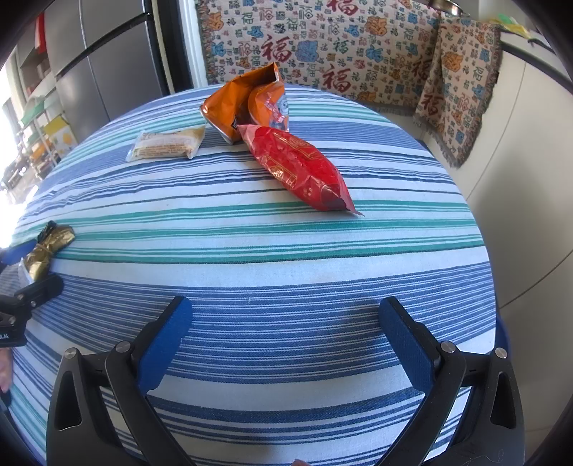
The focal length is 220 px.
Camera distance of the pale wrapped bar @ (x=167, y=145) (millimetres)?
Answer: 188 mm.
Judging from the image, how far is the orange bag @ (x=247, y=104) from the pale wrapped bar @ (x=167, y=145) (millimetres)?
Answer: 92 mm.
please estimate depth for the surface at (x=324, y=189)
Give it in millimetres.
Answer: 133 mm.
How far does the camera sit from the orange bag @ (x=247, y=104) (millimetres)?
Answer: 170 mm.
How long would a straight line from the surface at (x=150, y=314) to the red snack bag @ (x=297, y=169) be (millimetres)?
Answer: 133 mm.
the depth at the surface at (x=119, y=299) (millimetres)?
Answer: 113 mm.
